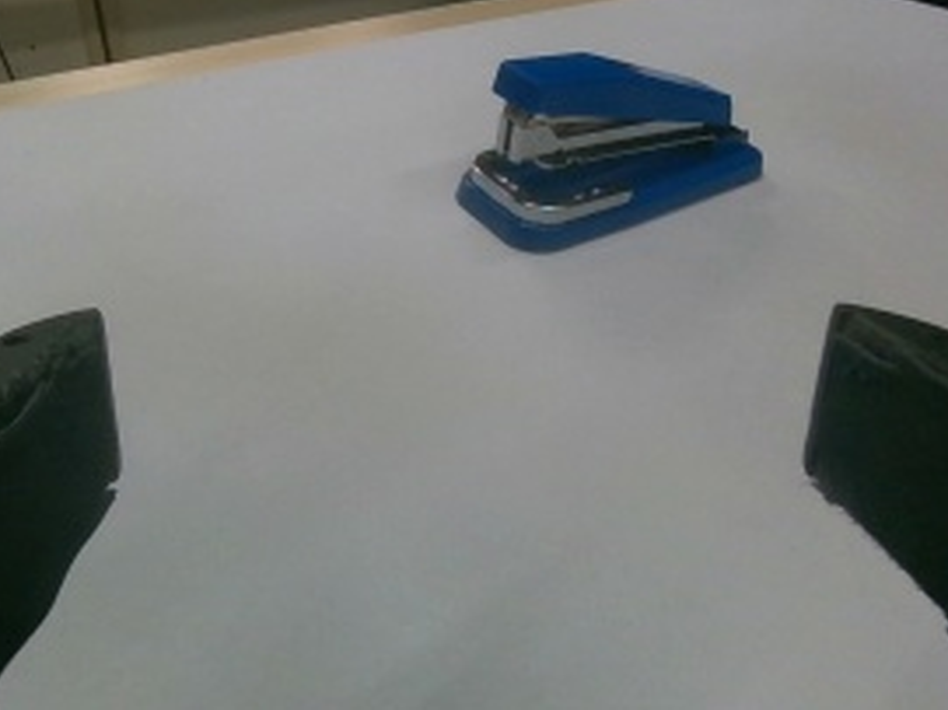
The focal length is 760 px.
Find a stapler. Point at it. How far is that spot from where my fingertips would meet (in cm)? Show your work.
Where the fingertips would meet: at (450, 341), depth: about 11.4 cm
Stapler: at (624, 145), depth: about 30.1 cm
Ahead = object depth - fingertip depth = 30.1 - 11.4 = 18.7 cm
Right of the fingertips: about 8.5 cm
Down from the fingertips: about -6.5 cm
Total distance = sqrt(ahead^2 + right^2 + down^2) = sqrt(18.7^2 + 8.5^2 + (-6.5)^2) = 21.5 cm
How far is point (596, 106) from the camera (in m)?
0.280
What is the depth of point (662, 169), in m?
0.312
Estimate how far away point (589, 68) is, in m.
0.283
